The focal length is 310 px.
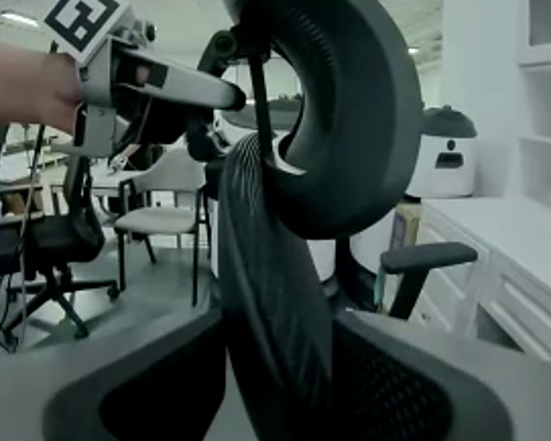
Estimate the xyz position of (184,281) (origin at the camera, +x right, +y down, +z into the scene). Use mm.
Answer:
(-563, 386, 1881)

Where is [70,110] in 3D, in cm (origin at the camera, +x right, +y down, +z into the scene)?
(-19.4, -9.6, 24.4)

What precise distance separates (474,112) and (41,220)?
2.22 m

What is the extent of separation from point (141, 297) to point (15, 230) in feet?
2.54

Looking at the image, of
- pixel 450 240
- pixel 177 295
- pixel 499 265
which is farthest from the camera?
pixel 177 295

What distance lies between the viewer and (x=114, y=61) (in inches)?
8.70

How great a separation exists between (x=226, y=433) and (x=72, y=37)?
3.911ft

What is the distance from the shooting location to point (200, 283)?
1.86 metres

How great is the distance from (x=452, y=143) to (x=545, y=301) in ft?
3.23

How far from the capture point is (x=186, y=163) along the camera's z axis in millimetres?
1793

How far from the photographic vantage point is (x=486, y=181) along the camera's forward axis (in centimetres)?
138.5

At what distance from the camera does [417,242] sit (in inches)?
41.46

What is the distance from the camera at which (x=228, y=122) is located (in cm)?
124.7

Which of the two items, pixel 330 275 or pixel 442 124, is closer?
pixel 442 124

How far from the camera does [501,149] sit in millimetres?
1257

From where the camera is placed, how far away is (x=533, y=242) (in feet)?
2.14

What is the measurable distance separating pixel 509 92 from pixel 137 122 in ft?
5.24

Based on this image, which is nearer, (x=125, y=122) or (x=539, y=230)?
(x=125, y=122)

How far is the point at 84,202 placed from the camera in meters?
1.28

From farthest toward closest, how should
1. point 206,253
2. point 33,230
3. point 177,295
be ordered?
point 206,253
point 177,295
point 33,230

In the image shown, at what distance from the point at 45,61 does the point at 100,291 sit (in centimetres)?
177.0

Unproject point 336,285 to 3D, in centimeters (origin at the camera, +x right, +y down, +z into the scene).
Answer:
(30.7, 33.6, 155.5)

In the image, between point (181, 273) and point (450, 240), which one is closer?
point (450, 240)
